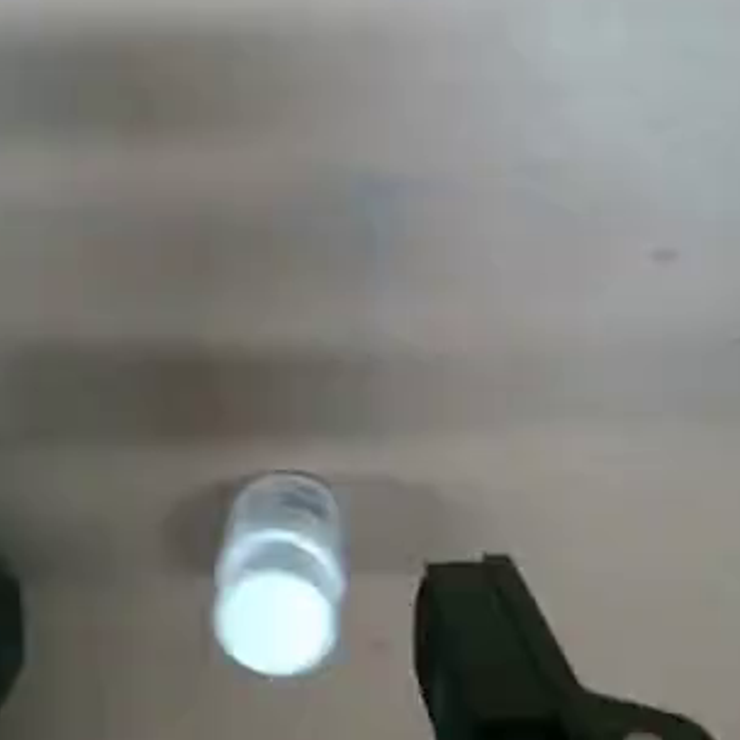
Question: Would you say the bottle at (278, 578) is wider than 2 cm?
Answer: Yes.

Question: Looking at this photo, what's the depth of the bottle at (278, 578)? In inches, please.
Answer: About 9.3 in.

